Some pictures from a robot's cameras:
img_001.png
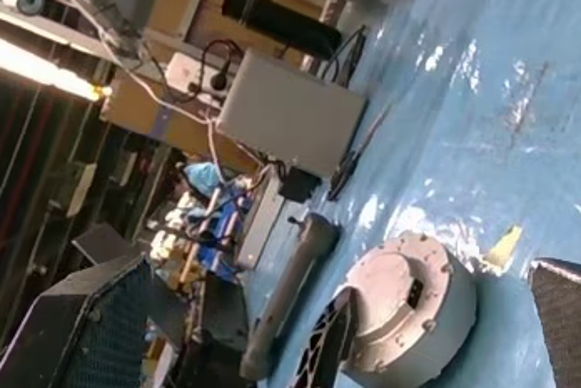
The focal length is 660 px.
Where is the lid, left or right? Right
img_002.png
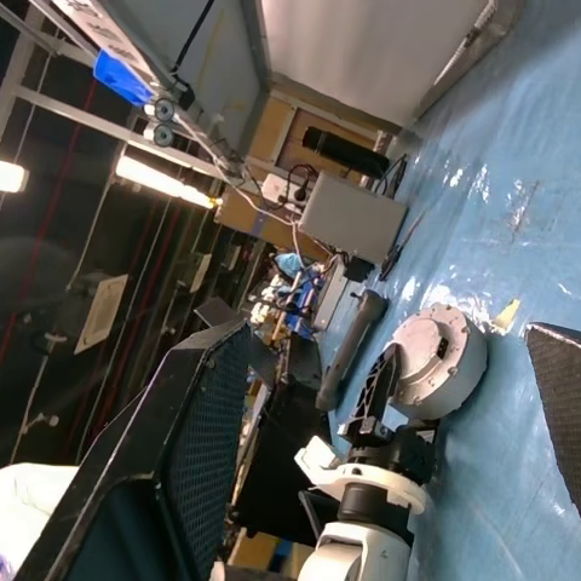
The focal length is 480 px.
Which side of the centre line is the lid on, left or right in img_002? Right
